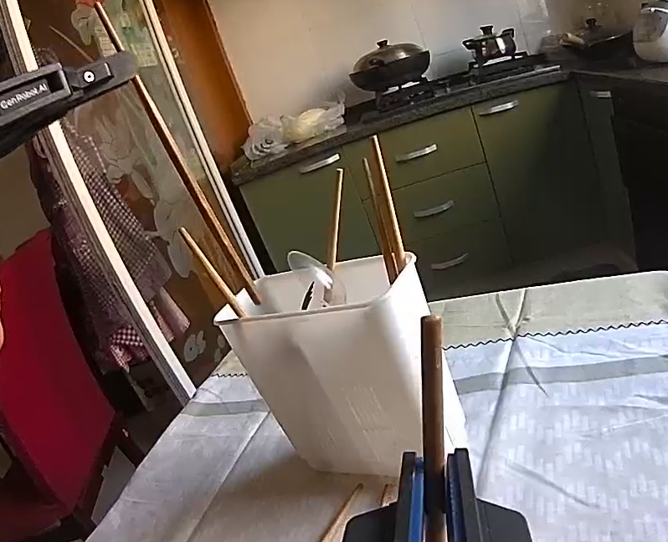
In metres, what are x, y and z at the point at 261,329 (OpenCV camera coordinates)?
(-0.048, 0.038, 0.336)

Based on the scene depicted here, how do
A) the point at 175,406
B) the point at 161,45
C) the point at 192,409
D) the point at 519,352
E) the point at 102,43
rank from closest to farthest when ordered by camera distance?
the point at 519,352, the point at 192,409, the point at 102,43, the point at 161,45, the point at 175,406

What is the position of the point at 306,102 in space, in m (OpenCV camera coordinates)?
(-0.139, -0.751, 2.220)

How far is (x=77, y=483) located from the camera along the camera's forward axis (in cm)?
109.3

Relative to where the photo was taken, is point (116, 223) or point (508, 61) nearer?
point (116, 223)

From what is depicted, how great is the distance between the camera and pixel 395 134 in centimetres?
174.4

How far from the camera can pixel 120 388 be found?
2235 millimetres

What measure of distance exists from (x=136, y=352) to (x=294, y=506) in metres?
1.256

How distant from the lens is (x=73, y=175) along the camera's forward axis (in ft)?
3.082

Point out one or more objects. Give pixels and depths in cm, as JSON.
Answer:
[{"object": "cloth-covered counter", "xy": [640, 464], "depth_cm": 27.8}, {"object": "basket", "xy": [347, 372], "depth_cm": 32.1}]

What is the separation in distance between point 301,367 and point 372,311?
0.259ft

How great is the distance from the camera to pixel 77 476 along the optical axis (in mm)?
1107

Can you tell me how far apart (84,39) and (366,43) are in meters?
1.315

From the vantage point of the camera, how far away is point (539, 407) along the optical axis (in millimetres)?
366

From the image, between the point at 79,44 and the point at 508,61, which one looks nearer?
the point at 79,44

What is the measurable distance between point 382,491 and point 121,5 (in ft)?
5.132

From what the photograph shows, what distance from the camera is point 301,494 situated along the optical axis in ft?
1.284

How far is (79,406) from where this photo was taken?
1.230 meters
